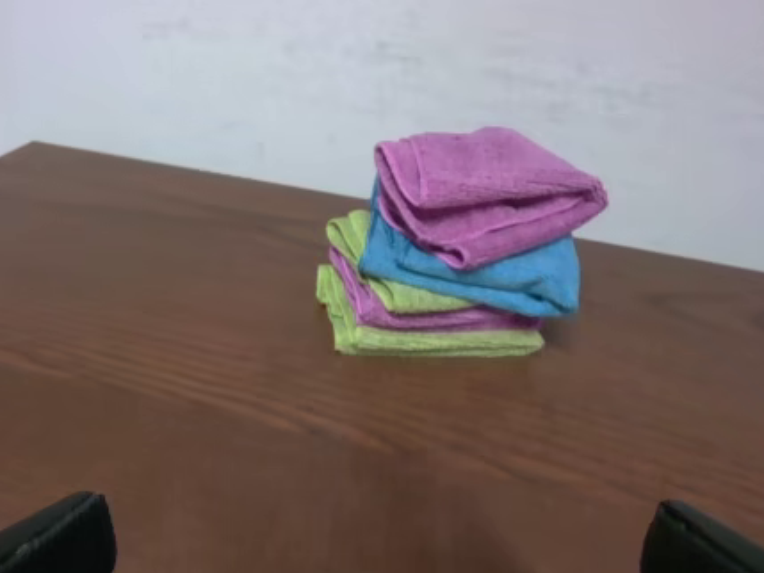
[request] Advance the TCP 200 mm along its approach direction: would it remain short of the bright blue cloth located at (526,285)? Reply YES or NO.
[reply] YES.
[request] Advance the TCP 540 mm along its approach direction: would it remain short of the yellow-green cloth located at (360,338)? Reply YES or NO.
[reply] NO.
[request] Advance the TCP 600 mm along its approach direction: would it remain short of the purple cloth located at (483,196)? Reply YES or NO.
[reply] NO.
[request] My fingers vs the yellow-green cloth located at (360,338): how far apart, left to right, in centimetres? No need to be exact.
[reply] Roughly 1 cm to the left for the yellow-green cloth located at (360,338).
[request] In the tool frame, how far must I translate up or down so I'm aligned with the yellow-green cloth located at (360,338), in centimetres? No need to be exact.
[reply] In the gripper's frame, the vertical correction needed to align with the yellow-green cloth located at (360,338) is 12 cm down.
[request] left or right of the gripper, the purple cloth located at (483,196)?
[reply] From what I can see, right.
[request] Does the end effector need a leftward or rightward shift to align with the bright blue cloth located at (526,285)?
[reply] right
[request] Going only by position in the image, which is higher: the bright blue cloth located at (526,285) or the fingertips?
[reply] The bright blue cloth located at (526,285) is higher in the image.
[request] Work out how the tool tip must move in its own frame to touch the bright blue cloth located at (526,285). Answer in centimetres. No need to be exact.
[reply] Using the gripper's own axes, the move from the fingertips to the bright blue cloth located at (526,285) is 10 cm to the right, 8 cm down and 29 cm forward.
